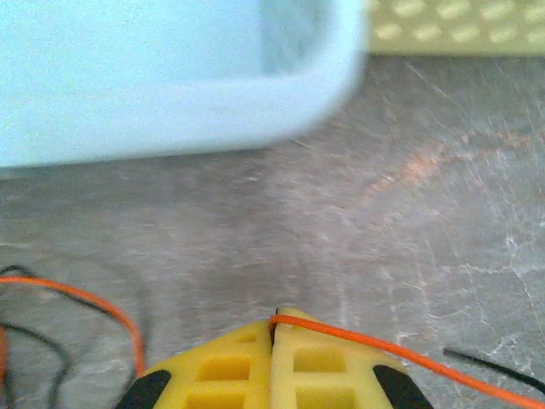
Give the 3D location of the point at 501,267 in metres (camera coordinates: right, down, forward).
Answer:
(0.101, 0.027, 0.143)

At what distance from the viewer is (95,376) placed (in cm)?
13.2

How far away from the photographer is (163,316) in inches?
5.29

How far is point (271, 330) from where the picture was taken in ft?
0.267

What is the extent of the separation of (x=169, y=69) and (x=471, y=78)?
129 millimetres

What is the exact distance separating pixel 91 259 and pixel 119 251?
1.1 centimetres

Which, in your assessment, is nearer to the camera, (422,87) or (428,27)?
(428,27)

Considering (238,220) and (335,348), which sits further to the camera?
(238,220)

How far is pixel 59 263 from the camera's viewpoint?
13.2cm

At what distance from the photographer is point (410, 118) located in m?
0.143

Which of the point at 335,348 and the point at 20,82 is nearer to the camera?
the point at 335,348

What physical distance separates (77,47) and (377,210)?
5.47 inches

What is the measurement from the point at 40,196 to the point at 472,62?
190mm

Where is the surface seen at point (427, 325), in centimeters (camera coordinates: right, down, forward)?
(6.8, 5.1, 14.1)

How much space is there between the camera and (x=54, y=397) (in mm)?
131

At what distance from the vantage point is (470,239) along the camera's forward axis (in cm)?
14.3

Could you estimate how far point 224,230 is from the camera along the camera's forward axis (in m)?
0.137

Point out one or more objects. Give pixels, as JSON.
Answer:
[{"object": "orange cable", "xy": [409, 352]}]
